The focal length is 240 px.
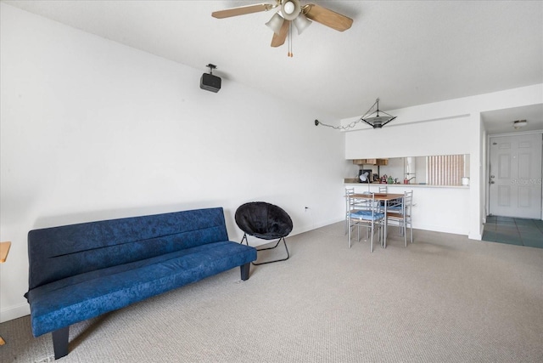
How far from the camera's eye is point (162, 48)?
106 inches

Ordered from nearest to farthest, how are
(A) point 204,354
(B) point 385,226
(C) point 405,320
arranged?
(A) point 204,354 → (C) point 405,320 → (B) point 385,226

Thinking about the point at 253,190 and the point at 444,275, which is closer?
the point at 444,275

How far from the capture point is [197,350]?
165cm

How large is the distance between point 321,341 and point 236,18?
2739 mm

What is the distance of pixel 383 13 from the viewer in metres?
2.06

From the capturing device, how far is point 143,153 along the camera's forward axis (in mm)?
2732

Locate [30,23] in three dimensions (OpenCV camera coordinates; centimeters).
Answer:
(-210, -138, 210)

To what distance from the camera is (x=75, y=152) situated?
2.30 metres

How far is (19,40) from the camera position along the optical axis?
6.72 feet

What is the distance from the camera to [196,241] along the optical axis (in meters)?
2.77

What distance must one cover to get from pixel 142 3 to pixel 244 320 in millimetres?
2746

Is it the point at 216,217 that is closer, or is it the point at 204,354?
the point at 204,354

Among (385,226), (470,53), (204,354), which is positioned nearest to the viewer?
(204,354)

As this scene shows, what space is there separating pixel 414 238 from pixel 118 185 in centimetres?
468

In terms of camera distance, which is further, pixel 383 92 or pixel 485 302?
pixel 383 92

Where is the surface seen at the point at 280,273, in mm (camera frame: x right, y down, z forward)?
(107, 1101, 2891)

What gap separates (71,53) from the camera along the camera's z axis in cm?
230

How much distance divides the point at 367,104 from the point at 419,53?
6.61ft

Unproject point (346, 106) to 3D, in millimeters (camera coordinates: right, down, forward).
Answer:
(1517, -1509, 4859)

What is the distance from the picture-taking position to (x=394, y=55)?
2783 millimetres

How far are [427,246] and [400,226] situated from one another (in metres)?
0.87

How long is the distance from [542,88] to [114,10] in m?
5.59
